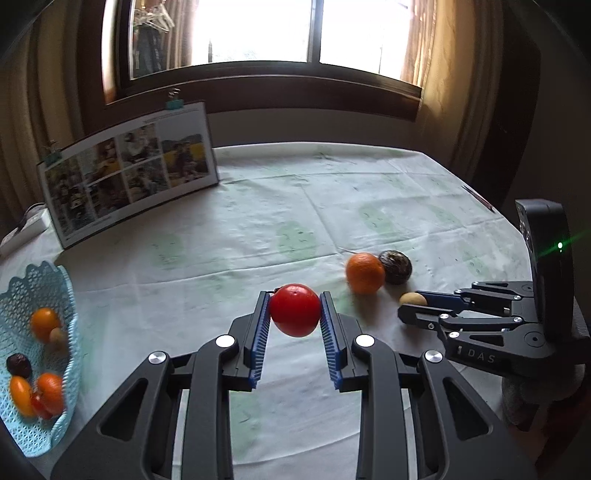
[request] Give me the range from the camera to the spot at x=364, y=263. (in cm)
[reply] About 19.7 cm from the camera.
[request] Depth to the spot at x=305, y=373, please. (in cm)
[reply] Depth: 15.2 cm.
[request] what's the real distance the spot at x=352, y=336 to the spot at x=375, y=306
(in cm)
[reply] That's roughly 13.3 cm.
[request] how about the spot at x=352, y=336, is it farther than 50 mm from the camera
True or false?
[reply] True
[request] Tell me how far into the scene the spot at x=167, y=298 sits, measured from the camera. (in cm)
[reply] It's about 19.1 cm away.
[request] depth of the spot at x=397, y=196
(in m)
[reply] Looks like 0.360 m.
